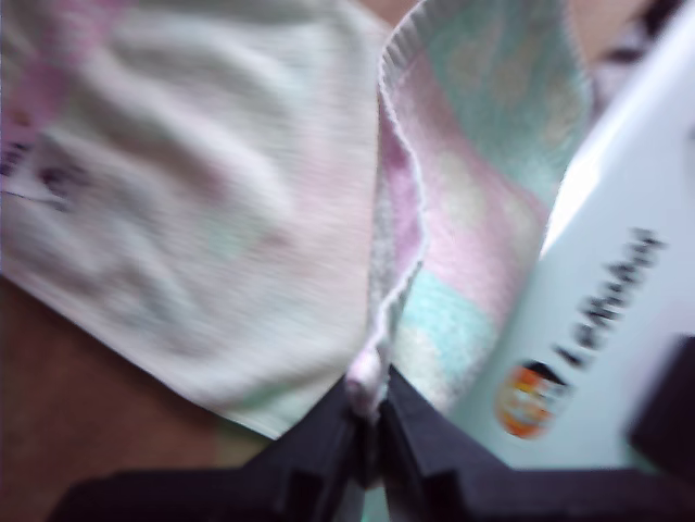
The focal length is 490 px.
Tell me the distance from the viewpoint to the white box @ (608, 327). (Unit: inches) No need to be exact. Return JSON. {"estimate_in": 12}
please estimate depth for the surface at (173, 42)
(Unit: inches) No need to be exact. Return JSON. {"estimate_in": 10}
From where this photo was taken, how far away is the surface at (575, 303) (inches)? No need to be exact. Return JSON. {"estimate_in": 12}
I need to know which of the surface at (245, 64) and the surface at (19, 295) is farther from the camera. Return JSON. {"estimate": "surface at (245, 64)"}
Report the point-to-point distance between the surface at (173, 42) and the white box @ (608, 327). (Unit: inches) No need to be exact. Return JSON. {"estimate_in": 12}
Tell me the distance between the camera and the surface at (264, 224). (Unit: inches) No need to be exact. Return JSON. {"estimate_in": 11}
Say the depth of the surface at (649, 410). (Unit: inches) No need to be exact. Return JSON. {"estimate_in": 12}
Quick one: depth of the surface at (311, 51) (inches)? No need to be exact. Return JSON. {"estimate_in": 11}
